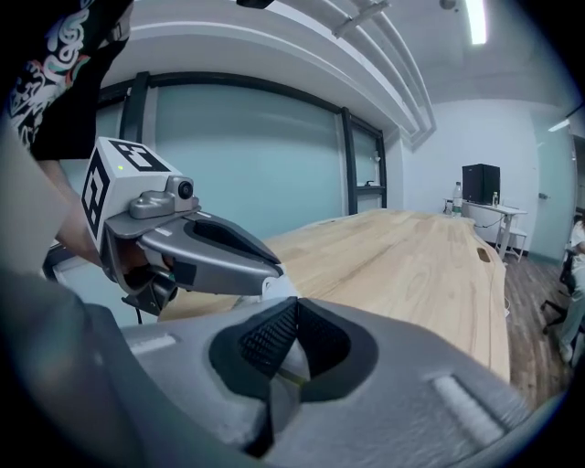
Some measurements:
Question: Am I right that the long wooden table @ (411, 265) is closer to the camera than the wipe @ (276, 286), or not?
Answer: nope

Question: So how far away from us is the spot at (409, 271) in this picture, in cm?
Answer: 24.3 centimetres

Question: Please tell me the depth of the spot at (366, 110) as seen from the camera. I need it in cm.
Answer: 111.6 centimetres

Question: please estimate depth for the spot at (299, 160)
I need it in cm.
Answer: 105.5 centimetres

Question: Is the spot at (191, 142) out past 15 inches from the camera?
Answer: yep

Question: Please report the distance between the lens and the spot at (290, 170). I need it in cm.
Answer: 102.9 centimetres

